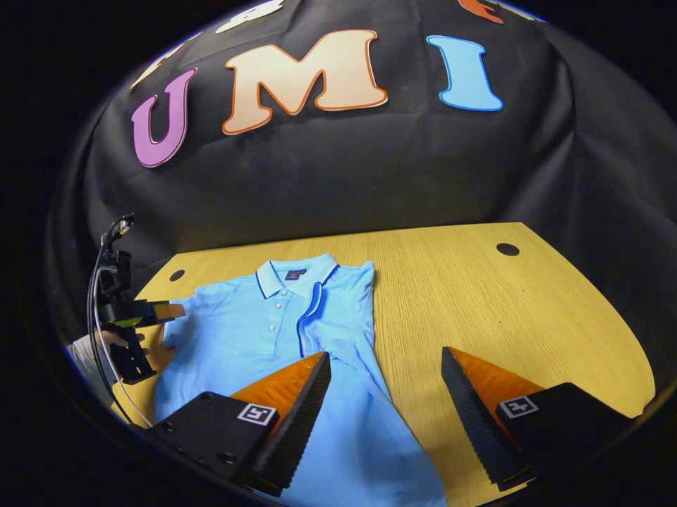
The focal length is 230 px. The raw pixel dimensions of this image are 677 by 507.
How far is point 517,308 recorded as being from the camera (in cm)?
24.9

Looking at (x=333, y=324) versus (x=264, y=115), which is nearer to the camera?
(x=333, y=324)

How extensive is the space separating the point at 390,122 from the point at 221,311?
0.528 metres

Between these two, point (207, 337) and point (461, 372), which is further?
point (207, 337)

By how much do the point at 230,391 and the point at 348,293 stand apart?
9.96 inches

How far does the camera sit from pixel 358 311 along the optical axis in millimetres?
322

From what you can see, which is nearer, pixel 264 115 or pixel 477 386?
pixel 477 386

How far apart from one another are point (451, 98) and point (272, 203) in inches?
19.32

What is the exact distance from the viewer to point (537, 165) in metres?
0.391

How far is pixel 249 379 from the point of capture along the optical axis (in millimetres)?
232

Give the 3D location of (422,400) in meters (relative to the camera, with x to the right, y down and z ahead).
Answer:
(0.082, 0.183, 0.184)

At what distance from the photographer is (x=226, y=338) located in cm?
31.3

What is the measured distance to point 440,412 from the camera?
16.3cm

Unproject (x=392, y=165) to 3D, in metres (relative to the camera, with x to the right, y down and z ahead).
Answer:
(0.107, -0.216, 0.440)

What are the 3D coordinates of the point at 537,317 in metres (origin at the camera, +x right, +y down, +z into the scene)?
(0.283, 0.107, 0.222)

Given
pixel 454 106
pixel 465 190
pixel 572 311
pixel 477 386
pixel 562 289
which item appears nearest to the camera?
pixel 477 386

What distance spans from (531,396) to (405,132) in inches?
19.69

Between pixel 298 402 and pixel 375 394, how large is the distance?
164mm

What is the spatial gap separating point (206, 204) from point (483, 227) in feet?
2.342

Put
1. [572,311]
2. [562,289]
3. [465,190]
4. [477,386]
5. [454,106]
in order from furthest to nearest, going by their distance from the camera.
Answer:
1. [465,190]
2. [454,106]
3. [562,289]
4. [572,311]
5. [477,386]

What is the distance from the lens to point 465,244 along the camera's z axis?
42.6 cm

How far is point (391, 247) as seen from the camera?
1.559 feet

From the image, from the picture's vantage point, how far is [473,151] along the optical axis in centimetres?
39.6
